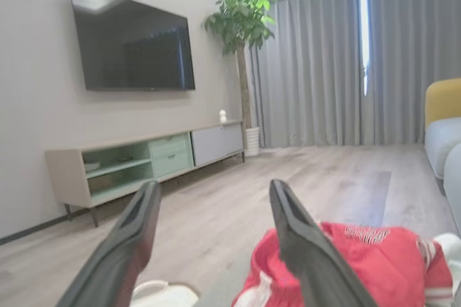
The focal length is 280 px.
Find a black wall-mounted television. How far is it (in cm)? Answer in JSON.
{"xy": [133, 37], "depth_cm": 223.0}
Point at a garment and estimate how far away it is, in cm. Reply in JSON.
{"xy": [396, 260], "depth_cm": 29.2}
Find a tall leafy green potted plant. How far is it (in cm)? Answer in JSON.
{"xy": [239, 21], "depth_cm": 308.5}
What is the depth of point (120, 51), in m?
2.135
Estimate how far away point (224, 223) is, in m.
1.616
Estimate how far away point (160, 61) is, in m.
2.473
